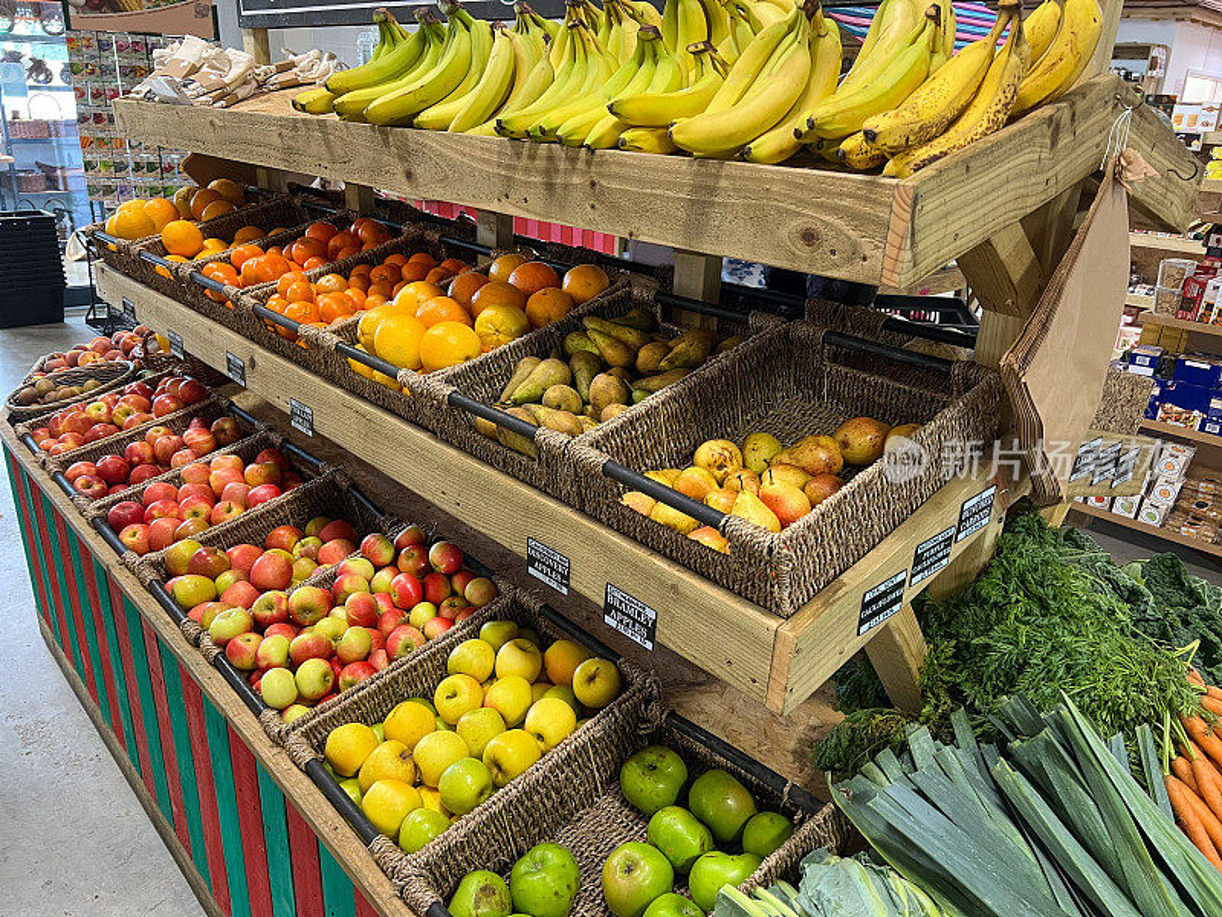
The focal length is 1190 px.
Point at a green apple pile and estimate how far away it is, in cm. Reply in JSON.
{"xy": [468, 731], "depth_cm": 146.9}
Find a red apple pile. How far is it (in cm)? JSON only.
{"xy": [321, 616], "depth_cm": 174.8}
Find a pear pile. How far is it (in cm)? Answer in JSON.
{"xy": [767, 476], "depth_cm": 123.4}
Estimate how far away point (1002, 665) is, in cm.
129.4
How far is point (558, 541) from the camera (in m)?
1.30
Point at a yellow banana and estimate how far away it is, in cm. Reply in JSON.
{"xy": [752, 104], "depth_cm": 113.0}
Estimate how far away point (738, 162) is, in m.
1.11
